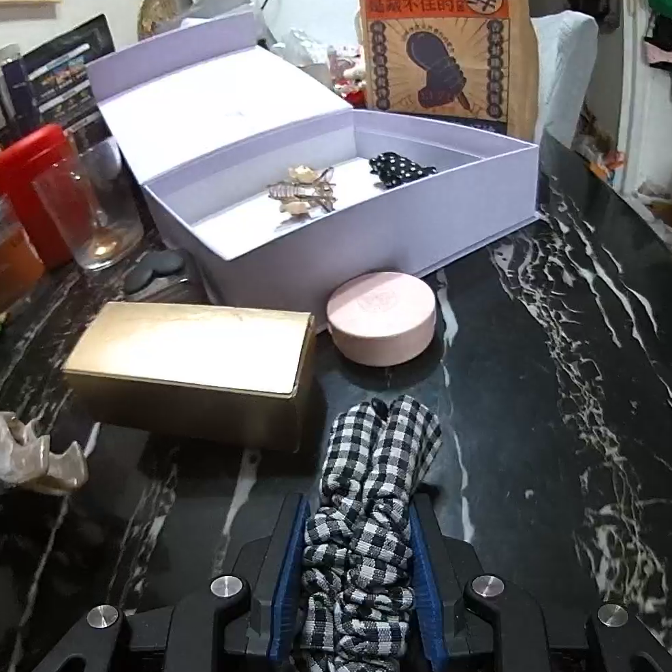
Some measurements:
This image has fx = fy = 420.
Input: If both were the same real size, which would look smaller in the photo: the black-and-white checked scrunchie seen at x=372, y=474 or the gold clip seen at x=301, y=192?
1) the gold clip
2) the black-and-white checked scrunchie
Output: 1) the gold clip
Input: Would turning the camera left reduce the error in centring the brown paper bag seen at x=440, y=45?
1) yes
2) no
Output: 2) no
